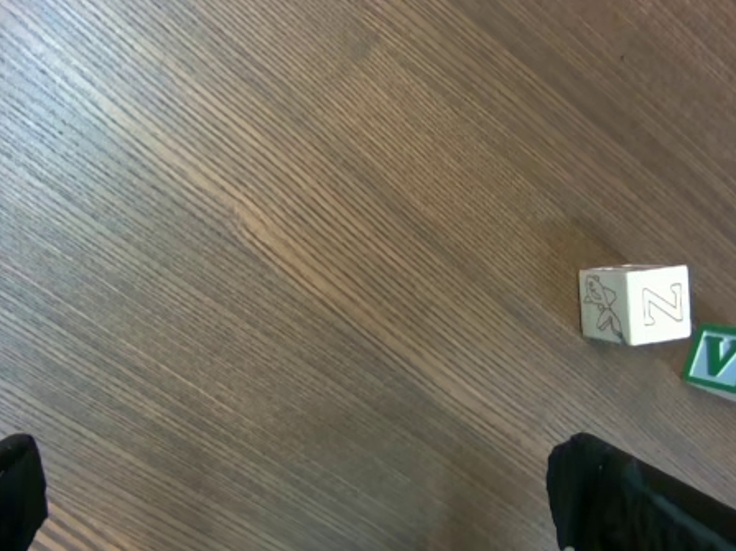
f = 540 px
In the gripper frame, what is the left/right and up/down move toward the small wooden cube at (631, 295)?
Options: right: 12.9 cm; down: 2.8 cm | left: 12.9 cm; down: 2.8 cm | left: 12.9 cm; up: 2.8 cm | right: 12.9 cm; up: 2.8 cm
right: 12.9 cm; down: 2.8 cm
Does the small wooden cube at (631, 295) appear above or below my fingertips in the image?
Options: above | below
above
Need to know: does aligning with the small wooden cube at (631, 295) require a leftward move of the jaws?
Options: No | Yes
No
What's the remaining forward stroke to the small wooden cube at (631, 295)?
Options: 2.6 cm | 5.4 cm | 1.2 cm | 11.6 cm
11.6 cm
